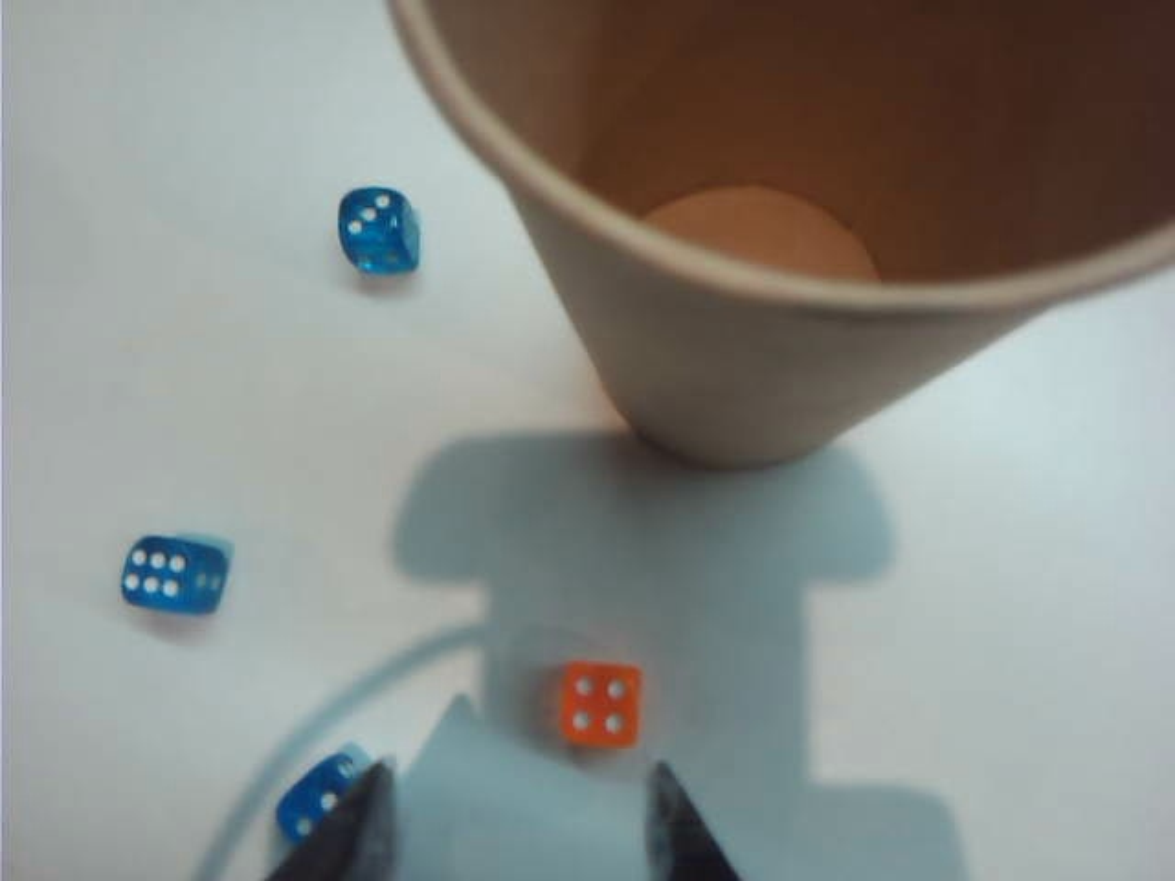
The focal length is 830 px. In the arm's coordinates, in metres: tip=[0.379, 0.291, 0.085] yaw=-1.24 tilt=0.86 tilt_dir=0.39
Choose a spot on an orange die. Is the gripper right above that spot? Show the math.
Orange die: at (601, 702)
Going straight down, the gripper lands at: (559, 746)
Gap right in the image ≈ 0.008 m
Gap up in the image ≈ 0.007 m
Image right, in the arm's axes = (cos(yaw), sin(yaw)) = (cos(-1.24), sin(-1.24)) = (0.325, -0.946)
Image up, in the arm's axes = (-sin(yaw), cos(yaw)) = (0.946, 0.325)
Move = gap right × image right + gap up × image up = 0.008 × (0.325, -0.946) + 0.007 × (0.946, 0.325) = (0.009, -0.005) m
Target = tip + move = (0.379, 0.291) + (0.009, -0.005) = (0.388, 0.286) m
Length of the move = √(0.009² + (-0.005)²) = 0.010 m
Lined up (within 0.02 m)? 0.010 < 0.02, so yes
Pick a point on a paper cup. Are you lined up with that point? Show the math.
Paper cup: at (772, 241)
Going straight down, the gripper lands at: (559, 746)
Gap right in the image ≈ 0.036 m
Gap up in the image ≈ 0.086 m
Image right, in the arm's axes = (cos(yaw), sin(yaw)) = (cos(-1.24), sin(-1.24)) = (0.325, -0.946)
Image up, in the arm's axes = (-sin(yaw), cos(yaw)) = (0.946, 0.325)
Move = gap right × image right + gap up × image up = 0.036 × (0.325, -0.946) + 0.086 × (0.946, 0.325) = (0.093, -0.006) m
Target = tip + move = (0.379, 0.291) + (0.093, -0.006) = (0.472, 0.285) m
Length of the move = √(0.093² + (-0.006)²) = 0.093 m
Lined up (within 0.02 m)? 0.093 ≥ 0.02, so no
